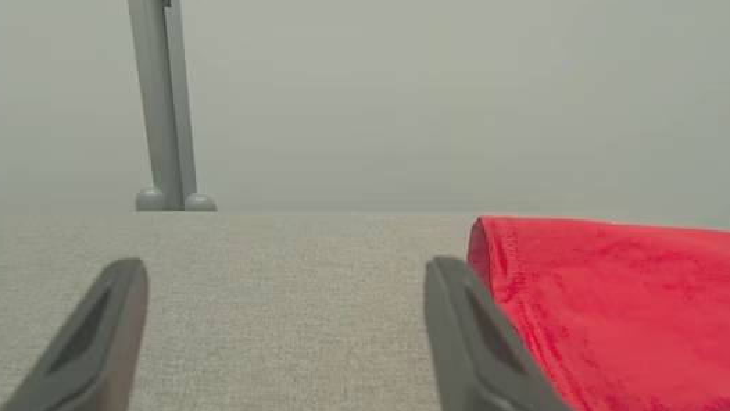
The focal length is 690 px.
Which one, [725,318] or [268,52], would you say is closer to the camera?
[725,318]

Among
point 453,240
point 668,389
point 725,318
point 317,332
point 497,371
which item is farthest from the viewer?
point 453,240

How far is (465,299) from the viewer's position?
99 millimetres

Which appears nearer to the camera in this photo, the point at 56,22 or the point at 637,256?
the point at 637,256

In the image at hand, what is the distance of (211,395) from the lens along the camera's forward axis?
32.6cm

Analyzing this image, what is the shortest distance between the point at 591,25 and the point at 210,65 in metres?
0.42

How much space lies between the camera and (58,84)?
781mm

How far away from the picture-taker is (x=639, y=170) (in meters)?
0.85

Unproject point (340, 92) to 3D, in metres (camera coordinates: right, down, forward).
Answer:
(-0.032, -0.130, 0.792)

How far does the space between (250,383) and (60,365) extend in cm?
26.7

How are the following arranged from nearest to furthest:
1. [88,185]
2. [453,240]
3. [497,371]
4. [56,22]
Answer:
1. [497,371]
2. [453,240]
3. [56,22]
4. [88,185]

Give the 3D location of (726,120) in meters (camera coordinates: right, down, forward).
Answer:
(0.399, -0.096, 0.826)

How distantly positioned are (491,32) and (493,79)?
0.05 meters

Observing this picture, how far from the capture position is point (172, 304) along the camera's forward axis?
1.293 ft

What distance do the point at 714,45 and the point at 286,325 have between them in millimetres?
625

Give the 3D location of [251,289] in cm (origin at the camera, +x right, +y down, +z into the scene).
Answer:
(-7.2, 5.2, 41.9)

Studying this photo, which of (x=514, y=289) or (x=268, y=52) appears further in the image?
(x=268, y=52)

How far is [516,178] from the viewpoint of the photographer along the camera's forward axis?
2.786 ft

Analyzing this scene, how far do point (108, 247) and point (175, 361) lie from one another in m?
0.15

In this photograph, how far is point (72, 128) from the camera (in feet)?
2.65

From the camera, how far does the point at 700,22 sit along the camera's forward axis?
30.51 inches

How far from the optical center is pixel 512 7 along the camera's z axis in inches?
29.89
